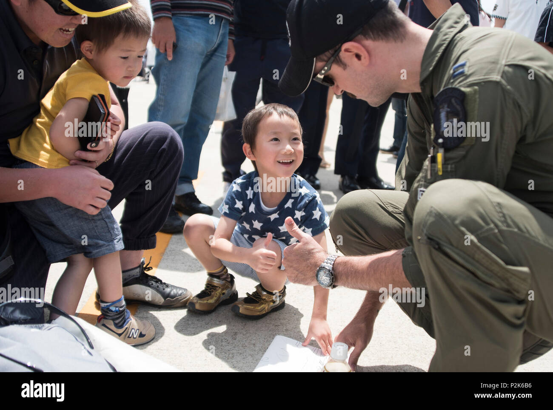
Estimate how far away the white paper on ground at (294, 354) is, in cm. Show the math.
Edge pixels: (260, 358), (327, 358)
True size across the view ~ 28.6 cm
Apparent size = 327 - 260 = 67 px
Focal length ~ 500 px
Depth = focal length * true size / apparent size = 500 * 28.6 / 67 = 213.4 cm
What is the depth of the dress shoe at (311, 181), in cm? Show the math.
Edge pixels: (301, 174), (317, 190)
True size across the view ~ 21.1 cm
Apparent size = sqrt((317 - 301)**2 + (190 - 174)**2) = 23 px
Depth = focal length * true size / apparent size = 500 * 21.1 / 23 = 458.7 cm
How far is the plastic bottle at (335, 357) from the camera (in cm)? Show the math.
Edge pixels: (337, 342), (337, 372)
True size across the view ~ 11.6 cm
Apparent size = 372 - 342 = 30 px
Depth = focal length * true size / apparent size = 500 * 11.6 / 30 = 193.3 cm
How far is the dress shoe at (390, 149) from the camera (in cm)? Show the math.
Edge pixels: (380, 151), (399, 147)
True size across the view ~ 25.3 cm
Apparent size = sqrt((399 - 380)**2 + (151 - 147)**2) = 19 px
Depth = focal length * true size / apparent size = 500 * 25.3 / 19 = 665.8 cm
